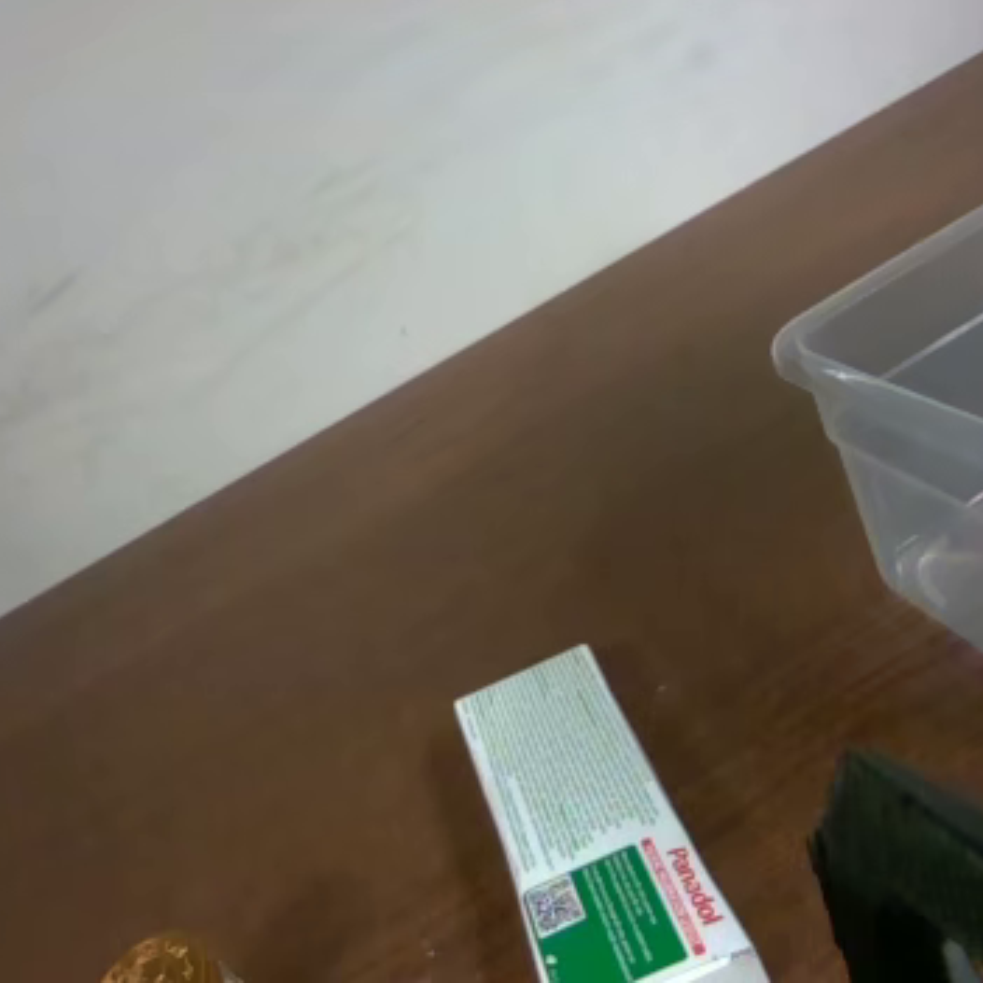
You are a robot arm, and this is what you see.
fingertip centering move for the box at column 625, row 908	Right 6.1cm, then down 12.6cm
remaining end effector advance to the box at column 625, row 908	8.8cm
